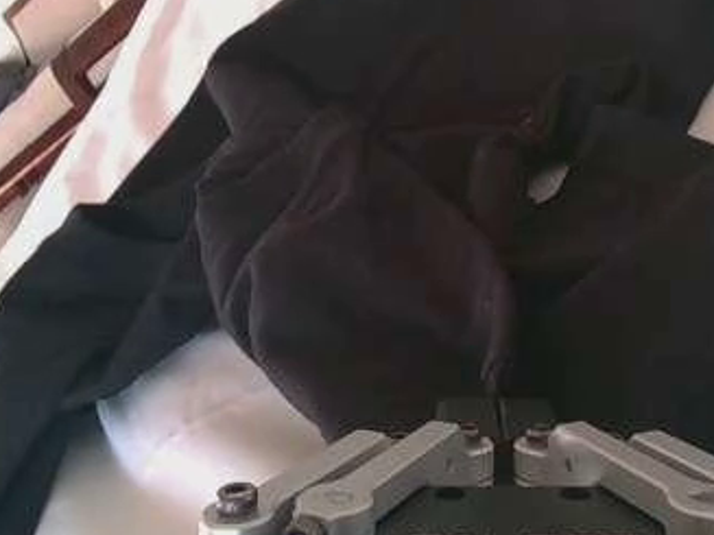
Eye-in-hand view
Q1. Which is closer to the camera if you compare pixel (143, 525) and pixel (346, 221)?
[1] pixel (143, 525)
[2] pixel (346, 221)
A1. 2

Q2. How far is pixel (509, 177) from me, looking through this camera?
[1] 0.276 metres
[2] 0.536 metres
A2. 1

Q3. Checking: how far is pixel (426, 394) from my camera right now?
[1] 0.357 metres
[2] 0.232 metres
A3. 2

Q4. So how much further back is pixel (341, 57) than pixel (573, 352), then?
[1] 0.942 metres
[2] 0.431 metres
[3] 0.197 metres
A4. 3

